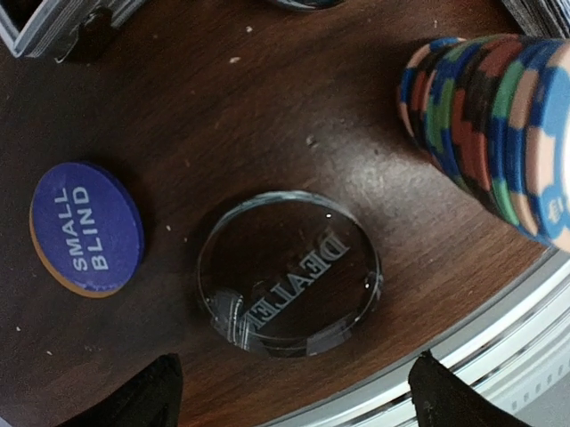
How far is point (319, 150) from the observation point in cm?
8.5

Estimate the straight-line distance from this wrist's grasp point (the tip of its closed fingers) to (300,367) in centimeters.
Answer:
2.5

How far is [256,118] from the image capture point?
0.266ft

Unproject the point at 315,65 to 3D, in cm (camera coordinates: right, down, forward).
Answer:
(0.6, -4.4, 7.6)

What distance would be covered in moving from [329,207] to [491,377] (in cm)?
14.8

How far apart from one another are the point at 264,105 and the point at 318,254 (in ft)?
0.159

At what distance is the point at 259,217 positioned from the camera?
91mm

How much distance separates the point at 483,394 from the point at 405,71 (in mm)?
183

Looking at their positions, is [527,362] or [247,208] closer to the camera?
[247,208]

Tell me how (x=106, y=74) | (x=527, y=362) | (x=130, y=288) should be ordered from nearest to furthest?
(x=106, y=74), (x=130, y=288), (x=527, y=362)

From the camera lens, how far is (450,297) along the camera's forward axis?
108 mm

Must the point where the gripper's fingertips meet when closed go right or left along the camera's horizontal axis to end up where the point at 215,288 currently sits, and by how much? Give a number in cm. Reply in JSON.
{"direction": "left", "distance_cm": 2.7}

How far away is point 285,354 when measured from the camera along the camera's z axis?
0.361 ft

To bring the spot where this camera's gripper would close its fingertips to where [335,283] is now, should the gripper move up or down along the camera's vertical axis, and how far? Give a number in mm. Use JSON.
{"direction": "up", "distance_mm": 32}

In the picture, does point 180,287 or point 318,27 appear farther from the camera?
point 180,287

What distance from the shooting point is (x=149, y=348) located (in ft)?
0.361

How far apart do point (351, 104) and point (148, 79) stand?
0.060m

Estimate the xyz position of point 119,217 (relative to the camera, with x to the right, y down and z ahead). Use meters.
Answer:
(-0.053, -0.001, 0.081)

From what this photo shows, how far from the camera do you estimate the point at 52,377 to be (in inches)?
4.71

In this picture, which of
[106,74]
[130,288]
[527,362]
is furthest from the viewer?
[527,362]

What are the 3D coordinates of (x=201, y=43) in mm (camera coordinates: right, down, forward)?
(-26, -51, 72)

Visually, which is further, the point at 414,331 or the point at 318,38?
the point at 414,331

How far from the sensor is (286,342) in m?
0.108

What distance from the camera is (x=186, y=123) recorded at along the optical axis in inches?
3.15

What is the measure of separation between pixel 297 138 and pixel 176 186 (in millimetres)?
39

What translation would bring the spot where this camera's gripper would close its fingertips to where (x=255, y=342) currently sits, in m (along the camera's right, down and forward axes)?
(-0.015, -0.006, 0.013)

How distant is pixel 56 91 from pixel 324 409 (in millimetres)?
177
